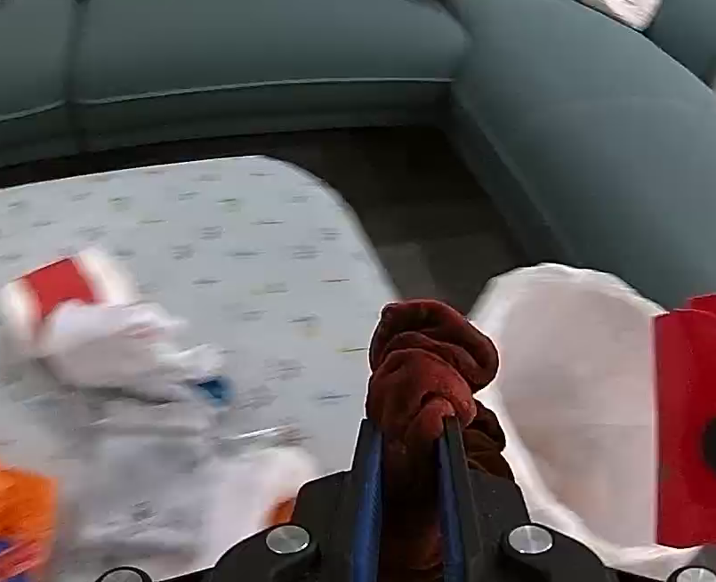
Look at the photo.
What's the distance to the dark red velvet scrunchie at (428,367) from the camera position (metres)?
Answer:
about 0.127 m
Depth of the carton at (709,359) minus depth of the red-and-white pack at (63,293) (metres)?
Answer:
about -0.157 m
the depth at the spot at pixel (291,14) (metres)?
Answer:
about 0.824 m
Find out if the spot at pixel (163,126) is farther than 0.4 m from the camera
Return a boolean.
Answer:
true
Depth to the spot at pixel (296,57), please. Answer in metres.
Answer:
about 0.834 m
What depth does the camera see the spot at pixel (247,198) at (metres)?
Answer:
about 0.464 m
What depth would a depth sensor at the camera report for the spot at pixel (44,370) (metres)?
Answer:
about 0.326 m
